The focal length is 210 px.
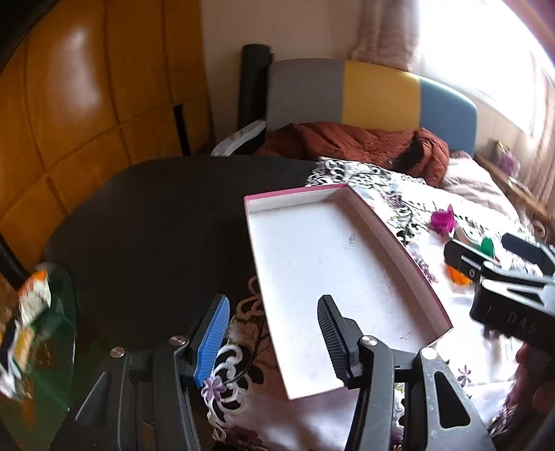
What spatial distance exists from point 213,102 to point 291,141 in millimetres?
887

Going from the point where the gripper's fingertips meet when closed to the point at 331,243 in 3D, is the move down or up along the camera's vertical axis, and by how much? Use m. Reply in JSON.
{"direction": "up", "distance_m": 0.033}

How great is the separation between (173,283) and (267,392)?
0.611 feet

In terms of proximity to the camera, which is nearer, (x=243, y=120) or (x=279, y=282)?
(x=279, y=282)

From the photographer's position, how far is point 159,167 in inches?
23.36

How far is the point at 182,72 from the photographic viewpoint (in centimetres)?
86.9

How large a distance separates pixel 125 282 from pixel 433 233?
0.531m

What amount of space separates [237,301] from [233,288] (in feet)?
0.068

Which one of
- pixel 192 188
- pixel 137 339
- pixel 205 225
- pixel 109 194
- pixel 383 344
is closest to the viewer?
pixel 383 344

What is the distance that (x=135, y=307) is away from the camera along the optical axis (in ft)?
0.787

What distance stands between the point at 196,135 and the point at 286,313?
4.389 feet

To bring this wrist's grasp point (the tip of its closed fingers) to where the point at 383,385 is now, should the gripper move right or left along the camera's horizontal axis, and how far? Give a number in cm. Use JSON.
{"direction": "right", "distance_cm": 3.5}

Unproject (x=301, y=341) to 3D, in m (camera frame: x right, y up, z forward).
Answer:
(0.030, -0.103, 0.203)

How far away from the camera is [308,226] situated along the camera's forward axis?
1.093 ft

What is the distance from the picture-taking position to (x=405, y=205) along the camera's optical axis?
375 mm

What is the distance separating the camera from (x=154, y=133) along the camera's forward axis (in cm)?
86.3

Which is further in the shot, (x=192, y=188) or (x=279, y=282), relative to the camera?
(x=192, y=188)

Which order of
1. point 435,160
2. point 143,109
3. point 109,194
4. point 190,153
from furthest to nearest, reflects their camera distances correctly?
point 190,153
point 143,109
point 435,160
point 109,194

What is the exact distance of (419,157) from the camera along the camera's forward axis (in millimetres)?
582

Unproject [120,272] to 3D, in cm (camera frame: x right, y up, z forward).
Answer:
(-24.9, -5.0, 28.4)

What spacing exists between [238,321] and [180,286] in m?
0.099

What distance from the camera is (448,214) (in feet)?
0.975

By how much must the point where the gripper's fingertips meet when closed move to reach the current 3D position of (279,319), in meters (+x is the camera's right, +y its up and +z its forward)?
(0.007, -0.049, 0.092)

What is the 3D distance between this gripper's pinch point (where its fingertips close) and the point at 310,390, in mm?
115

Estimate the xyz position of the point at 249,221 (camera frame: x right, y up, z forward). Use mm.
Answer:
(-34, 30, 304)

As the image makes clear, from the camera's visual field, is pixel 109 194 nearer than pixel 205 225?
No

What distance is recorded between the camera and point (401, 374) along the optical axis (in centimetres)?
6.0
